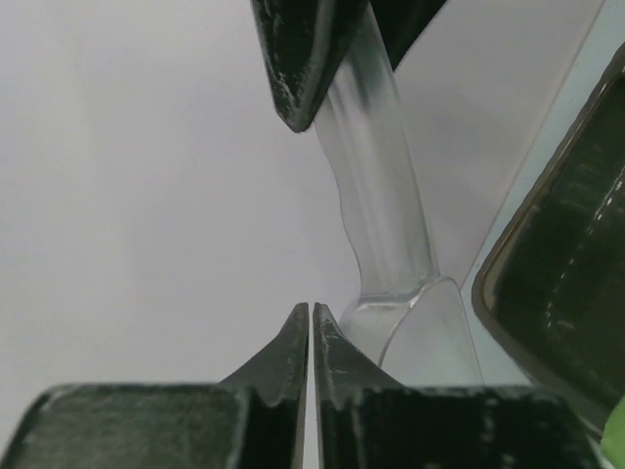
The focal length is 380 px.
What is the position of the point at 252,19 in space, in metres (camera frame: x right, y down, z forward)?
(-0.071, -0.244, 0.423)

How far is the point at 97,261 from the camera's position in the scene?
18.44 inches

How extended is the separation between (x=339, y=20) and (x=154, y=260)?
1.469 feet

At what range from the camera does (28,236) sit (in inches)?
17.41

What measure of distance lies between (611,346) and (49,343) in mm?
629

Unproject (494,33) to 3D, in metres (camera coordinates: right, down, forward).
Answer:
(0.227, -0.259, 0.481)

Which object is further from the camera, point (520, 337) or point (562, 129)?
point (562, 129)

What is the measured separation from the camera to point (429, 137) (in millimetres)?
506

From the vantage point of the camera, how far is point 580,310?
0.376 m

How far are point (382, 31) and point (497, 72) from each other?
45.8 centimetres

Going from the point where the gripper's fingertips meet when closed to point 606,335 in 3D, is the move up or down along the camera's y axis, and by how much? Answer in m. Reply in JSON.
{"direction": "down", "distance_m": 0.072}

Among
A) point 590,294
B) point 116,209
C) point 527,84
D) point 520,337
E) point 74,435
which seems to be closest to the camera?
point 74,435

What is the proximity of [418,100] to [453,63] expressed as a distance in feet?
0.208

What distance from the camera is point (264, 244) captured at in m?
0.508

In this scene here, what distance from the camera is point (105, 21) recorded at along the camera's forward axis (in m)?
0.395

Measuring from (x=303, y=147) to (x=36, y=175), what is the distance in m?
0.306

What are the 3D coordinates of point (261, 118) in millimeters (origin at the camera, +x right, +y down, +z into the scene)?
(-66, -143, 457)

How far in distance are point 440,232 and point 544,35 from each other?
28.8 centimetres

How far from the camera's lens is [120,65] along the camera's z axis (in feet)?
1.343

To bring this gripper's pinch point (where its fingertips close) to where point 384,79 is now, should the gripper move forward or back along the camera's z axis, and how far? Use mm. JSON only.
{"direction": "back", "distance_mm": 23}

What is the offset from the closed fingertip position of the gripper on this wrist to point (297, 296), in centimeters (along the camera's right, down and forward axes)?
(-2.5, 6.6, 39.2)

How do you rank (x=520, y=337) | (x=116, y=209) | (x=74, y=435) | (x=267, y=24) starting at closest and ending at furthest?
(x=74, y=435), (x=267, y=24), (x=520, y=337), (x=116, y=209)

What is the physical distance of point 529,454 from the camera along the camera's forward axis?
0.161ft

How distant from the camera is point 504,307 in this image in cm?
39.2

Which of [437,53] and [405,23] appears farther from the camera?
[437,53]

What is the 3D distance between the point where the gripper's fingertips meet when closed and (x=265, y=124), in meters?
0.352

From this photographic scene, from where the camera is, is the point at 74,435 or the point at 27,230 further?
the point at 27,230
